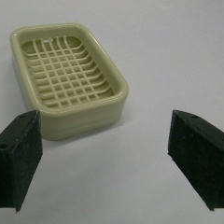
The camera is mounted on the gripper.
The soap dish at [68, 77] measures 0.087 metres across.
The photo places the soap dish at [68, 77] at a depth of 0.198 metres.
